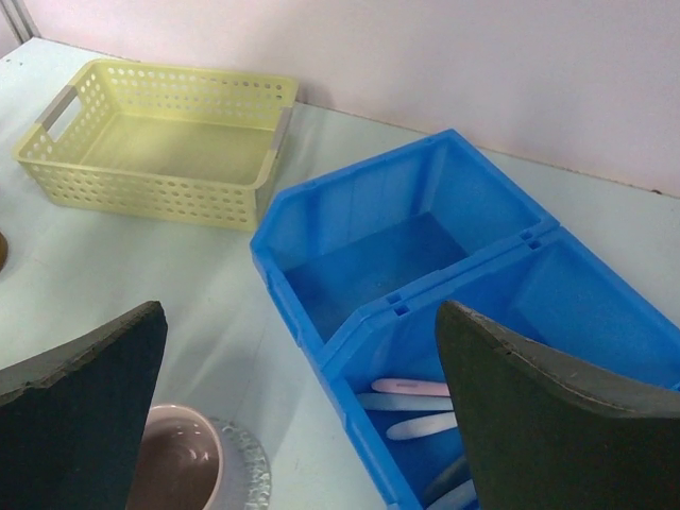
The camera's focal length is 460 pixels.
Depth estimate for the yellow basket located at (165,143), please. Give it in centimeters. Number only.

61.3

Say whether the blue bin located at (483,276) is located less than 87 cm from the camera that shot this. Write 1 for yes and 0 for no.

1

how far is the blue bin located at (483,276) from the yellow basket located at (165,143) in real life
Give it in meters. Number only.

0.462

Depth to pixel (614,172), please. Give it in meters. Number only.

0.630

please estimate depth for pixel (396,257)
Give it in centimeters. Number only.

50.8

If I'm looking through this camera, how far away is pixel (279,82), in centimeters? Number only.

59.0

